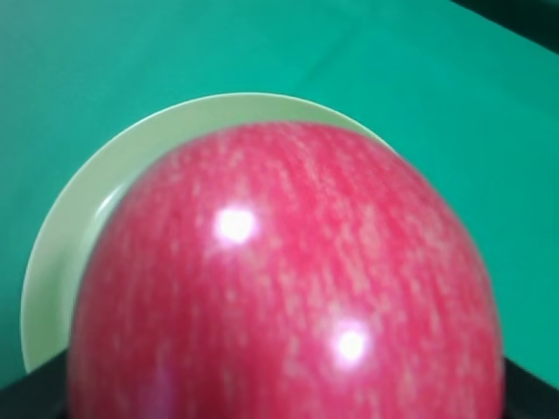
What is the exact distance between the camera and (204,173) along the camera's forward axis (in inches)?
2.66

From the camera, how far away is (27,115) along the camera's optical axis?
0.251m

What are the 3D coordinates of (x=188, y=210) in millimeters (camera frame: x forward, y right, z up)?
(63, -13, -1)

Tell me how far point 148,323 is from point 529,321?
190 mm

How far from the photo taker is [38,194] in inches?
9.03

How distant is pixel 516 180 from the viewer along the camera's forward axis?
221 mm

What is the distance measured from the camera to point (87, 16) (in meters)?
0.281

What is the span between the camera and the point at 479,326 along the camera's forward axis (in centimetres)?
6.5

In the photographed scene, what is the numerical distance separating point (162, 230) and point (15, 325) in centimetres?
18.2

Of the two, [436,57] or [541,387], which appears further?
[436,57]

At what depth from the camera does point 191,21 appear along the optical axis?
0.904ft

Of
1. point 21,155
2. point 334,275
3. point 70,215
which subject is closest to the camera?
point 334,275

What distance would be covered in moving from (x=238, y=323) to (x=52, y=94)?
251mm

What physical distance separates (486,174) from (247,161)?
19.1 cm

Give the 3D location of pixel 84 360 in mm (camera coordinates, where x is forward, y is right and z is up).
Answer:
(64, -29, -24)

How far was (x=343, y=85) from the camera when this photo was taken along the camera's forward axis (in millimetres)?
250

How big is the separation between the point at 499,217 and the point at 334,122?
9.3 centimetres

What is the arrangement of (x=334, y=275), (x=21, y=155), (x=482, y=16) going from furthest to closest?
(x=482, y=16)
(x=21, y=155)
(x=334, y=275)

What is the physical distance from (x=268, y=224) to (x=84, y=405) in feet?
0.124

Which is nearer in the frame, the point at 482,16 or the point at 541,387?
the point at 541,387

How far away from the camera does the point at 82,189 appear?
209 mm

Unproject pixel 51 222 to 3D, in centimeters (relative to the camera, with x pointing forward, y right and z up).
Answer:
(20.0, -10.4, -0.9)

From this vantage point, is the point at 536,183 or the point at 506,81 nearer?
the point at 536,183
